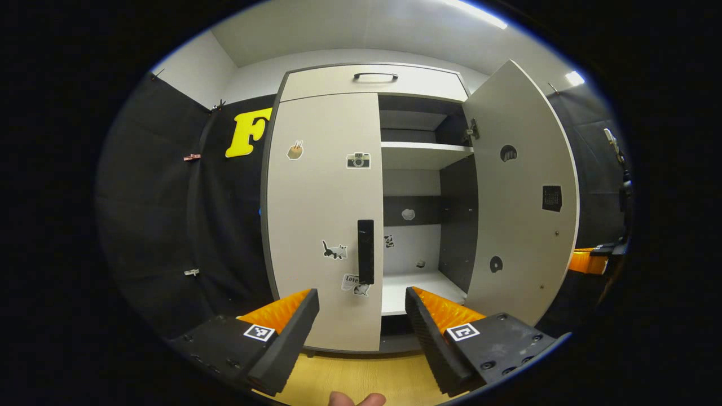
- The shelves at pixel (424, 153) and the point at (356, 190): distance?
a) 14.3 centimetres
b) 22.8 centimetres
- b
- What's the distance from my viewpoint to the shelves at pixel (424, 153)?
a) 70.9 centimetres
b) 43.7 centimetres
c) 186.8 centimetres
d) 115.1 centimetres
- b
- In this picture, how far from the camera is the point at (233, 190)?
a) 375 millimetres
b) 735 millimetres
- b
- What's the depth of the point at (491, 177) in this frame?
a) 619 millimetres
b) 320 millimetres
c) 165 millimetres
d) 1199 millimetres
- b
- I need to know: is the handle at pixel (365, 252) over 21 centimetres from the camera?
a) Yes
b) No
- a
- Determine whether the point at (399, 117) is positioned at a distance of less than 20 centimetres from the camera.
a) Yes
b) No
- b
